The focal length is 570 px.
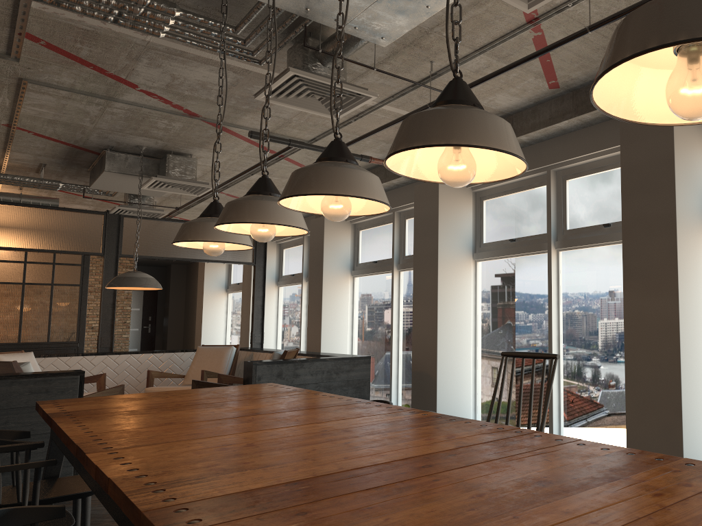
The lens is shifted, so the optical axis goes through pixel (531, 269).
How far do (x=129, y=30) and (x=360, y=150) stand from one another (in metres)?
2.75

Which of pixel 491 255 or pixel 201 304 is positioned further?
pixel 201 304

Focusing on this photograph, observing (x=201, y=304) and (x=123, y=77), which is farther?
(x=201, y=304)

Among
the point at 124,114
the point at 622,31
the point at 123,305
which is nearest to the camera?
the point at 622,31

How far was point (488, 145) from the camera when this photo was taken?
1.29 meters

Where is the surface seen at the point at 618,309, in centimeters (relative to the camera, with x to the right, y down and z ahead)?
(74, 35, 489)

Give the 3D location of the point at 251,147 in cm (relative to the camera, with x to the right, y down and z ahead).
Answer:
(-308, -133, 626)

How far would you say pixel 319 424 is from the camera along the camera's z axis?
2122 millimetres

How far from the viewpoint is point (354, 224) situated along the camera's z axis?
833 cm

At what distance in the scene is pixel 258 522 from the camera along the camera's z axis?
1088mm

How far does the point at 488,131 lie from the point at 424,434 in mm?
1096

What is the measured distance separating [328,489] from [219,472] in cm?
36

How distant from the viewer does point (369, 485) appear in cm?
132

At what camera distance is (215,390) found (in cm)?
326

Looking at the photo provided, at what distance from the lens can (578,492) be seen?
126 cm

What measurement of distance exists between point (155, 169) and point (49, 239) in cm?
224

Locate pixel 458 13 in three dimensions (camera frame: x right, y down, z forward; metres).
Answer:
(-0.47, -1.60, 3.58)

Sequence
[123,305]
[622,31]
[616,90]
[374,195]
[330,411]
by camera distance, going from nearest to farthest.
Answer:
[622,31] → [616,90] → [374,195] → [330,411] → [123,305]

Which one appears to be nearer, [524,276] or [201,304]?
[524,276]

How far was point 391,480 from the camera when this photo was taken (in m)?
1.36

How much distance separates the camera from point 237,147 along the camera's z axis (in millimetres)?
6257

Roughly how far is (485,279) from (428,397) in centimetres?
137

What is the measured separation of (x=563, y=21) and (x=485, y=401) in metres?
3.89
